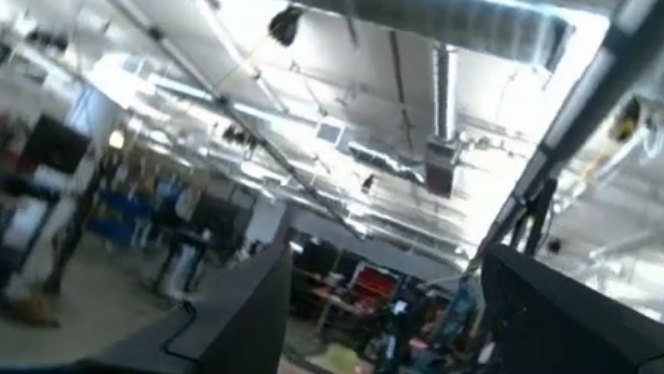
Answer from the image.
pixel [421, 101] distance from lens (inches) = 134.7
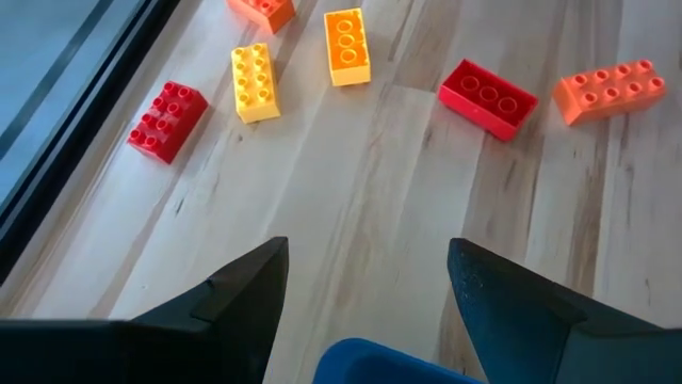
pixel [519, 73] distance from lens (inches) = 11.1
